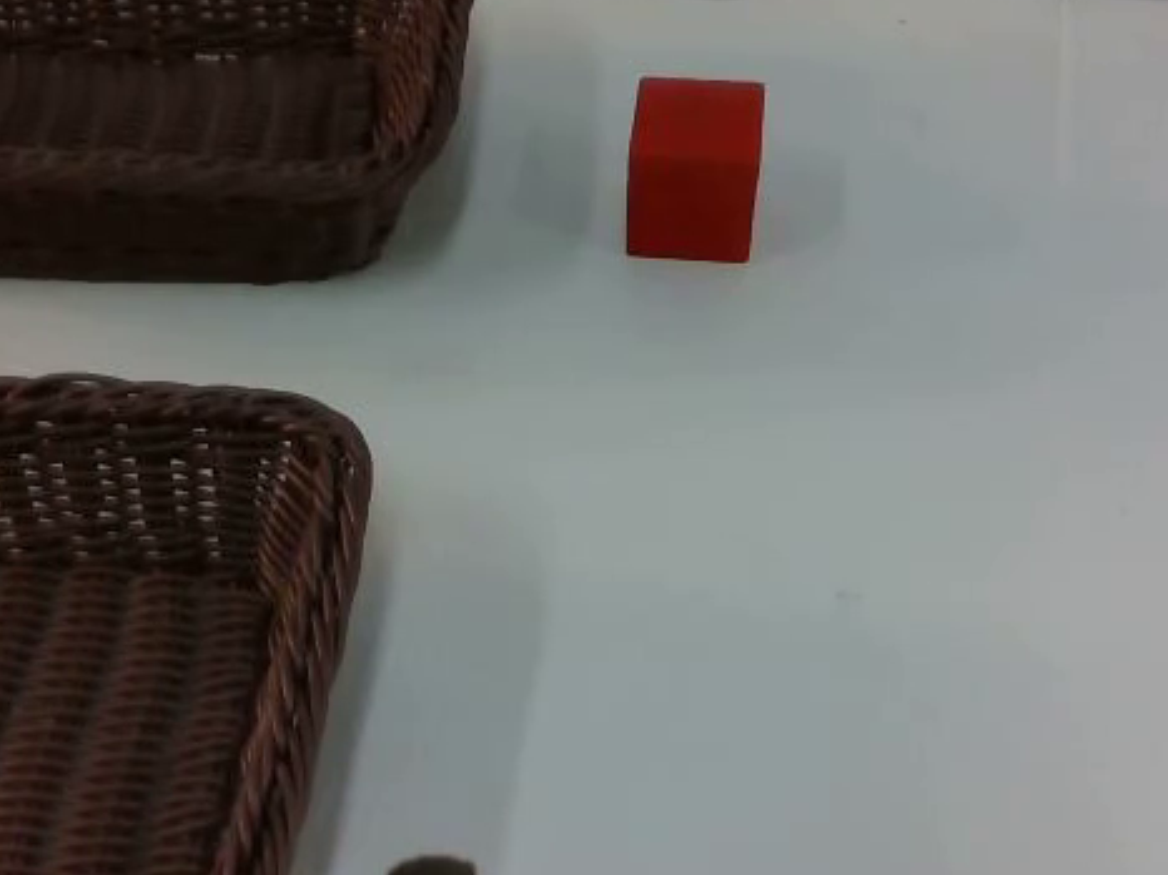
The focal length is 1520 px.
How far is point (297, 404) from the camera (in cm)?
45.9
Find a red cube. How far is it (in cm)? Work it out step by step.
Position in the image: (695, 126)
Edge pixels: (688, 259), (700, 82)
Size in the image = sqrt((700 - 688)**2 + (259 - 82)**2) = 177 px
Real size ~ 6.7 cm
Depth = focal length * real size / size in the image = 1520 * 6.7 / 177 = 57.5 cm
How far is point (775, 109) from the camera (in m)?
0.662
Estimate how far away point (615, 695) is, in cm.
46.7
